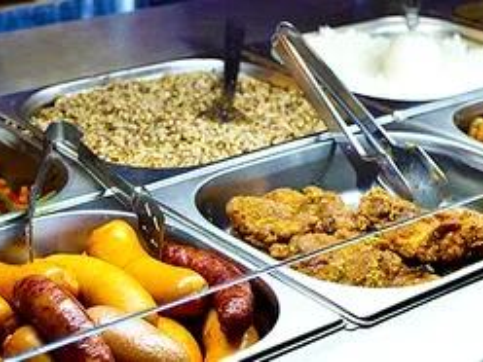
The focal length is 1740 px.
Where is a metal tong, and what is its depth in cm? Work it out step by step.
Pixel: (376, 141)
Opposite edges: (273, 37), (435, 207)
Apparent size = sqrt((435 - 273)^2 + (207 - 37)^2) = 235 px
Actual size ≈ 18.5 cm
Distance from the camera = focal length * actual size / apparent size = 1740 * 18.5 / 235 = 137.0 cm
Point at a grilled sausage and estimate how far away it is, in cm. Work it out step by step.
Pixel: (217, 275)
Opposite edges: (178, 244), (252, 324)
Apparent size = sqrt((252 - 178)^2 + (324 - 244)^2) = 109 px
Actual size ≈ 6.9 cm
Distance from the camera = focal length * actual size / apparent size = 1740 * 6.9 / 109 = 110.1 cm
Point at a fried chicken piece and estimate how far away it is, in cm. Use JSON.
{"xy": [454, 236], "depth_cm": 121.7}
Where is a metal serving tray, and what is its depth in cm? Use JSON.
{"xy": [341, 180], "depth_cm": 142.3}
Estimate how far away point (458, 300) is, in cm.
115.8
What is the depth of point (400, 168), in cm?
134.8
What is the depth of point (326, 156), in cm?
142.1
